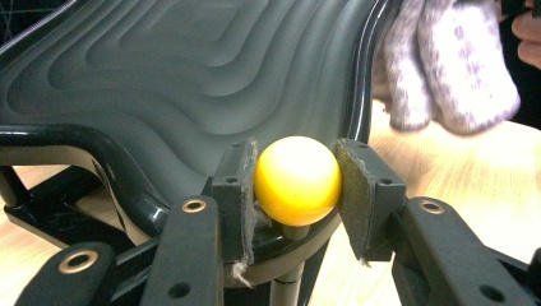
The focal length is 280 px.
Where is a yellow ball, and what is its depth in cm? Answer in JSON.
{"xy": [296, 180], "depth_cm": 8.6}
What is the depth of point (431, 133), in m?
0.407
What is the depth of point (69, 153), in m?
0.138
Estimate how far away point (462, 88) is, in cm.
19.8
